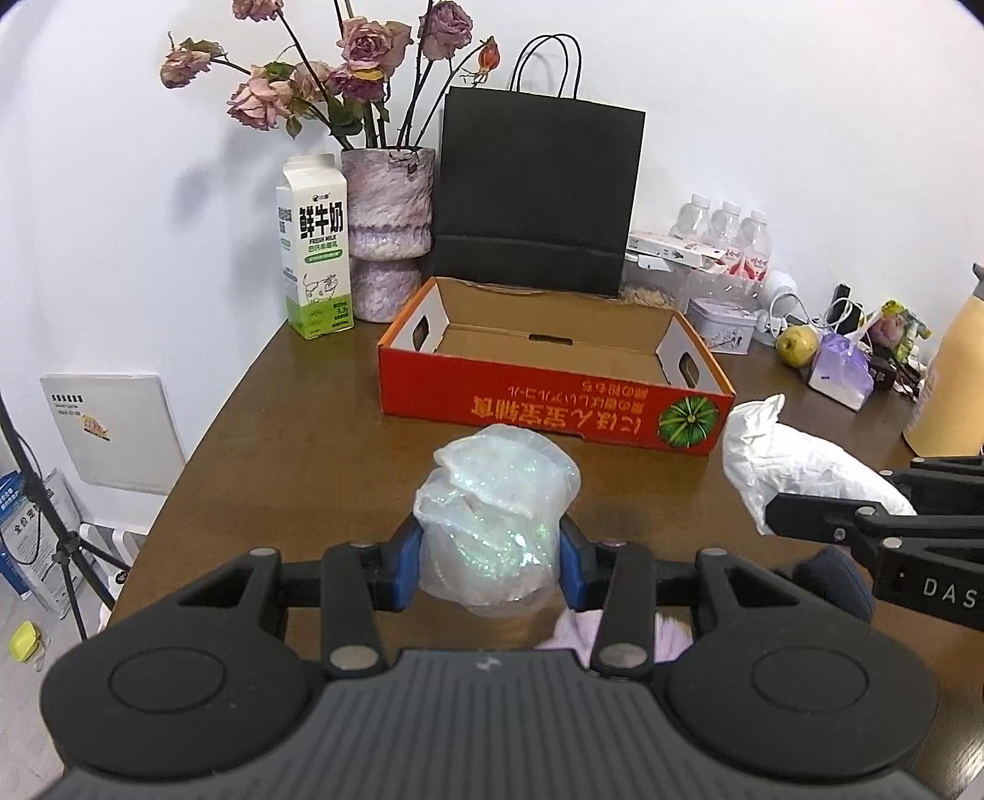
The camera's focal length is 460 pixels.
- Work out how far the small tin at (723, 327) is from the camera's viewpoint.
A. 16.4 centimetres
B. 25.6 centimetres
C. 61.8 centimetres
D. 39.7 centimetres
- C. 61.8 centimetres
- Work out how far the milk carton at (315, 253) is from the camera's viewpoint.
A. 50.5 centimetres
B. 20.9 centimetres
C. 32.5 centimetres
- A. 50.5 centimetres
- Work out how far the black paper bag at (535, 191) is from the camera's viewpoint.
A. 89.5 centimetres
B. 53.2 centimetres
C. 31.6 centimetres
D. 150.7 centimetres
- B. 53.2 centimetres
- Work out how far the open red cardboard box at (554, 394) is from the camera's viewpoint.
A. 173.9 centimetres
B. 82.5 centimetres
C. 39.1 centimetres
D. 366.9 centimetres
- C. 39.1 centimetres
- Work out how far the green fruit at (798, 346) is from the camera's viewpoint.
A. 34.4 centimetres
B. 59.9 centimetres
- B. 59.9 centimetres
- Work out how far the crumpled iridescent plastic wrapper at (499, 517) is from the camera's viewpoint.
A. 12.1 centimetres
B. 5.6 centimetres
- A. 12.1 centimetres
